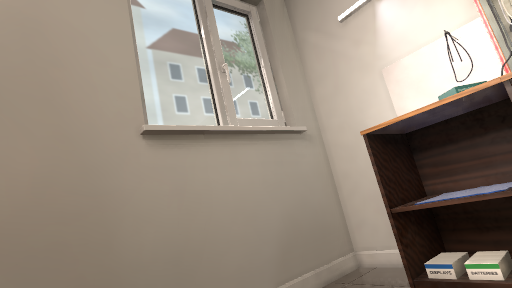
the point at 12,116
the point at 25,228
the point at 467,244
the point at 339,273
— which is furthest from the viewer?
the point at 339,273

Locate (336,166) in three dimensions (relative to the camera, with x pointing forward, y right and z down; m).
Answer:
(2.104, 0.572, 0.160)

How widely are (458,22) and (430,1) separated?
7.91 inches

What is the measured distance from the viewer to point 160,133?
1.400 m

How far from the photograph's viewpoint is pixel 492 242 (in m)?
1.398

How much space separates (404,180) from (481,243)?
0.450m

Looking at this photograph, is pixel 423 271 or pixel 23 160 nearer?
pixel 23 160

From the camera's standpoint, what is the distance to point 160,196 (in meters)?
1.328

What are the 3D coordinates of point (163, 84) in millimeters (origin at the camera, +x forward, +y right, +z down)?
(3551, -1109, -713)

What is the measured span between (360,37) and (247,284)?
163.4 cm

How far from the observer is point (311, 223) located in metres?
1.847

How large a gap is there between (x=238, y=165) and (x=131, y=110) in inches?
24.25

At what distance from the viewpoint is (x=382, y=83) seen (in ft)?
5.996

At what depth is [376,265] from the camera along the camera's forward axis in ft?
6.158

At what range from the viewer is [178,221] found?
1.342 metres

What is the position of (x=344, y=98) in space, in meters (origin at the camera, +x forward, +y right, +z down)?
(2.038, 0.609, -0.313)

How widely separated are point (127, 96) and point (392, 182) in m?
1.326

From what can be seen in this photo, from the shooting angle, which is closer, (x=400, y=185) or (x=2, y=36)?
(x=2, y=36)

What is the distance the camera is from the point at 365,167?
6.337ft

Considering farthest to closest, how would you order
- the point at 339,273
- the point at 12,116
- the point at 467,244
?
1. the point at 339,273
2. the point at 467,244
3. the point at 12,116

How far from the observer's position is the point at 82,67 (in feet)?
4.253

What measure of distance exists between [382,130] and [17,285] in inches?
61.15
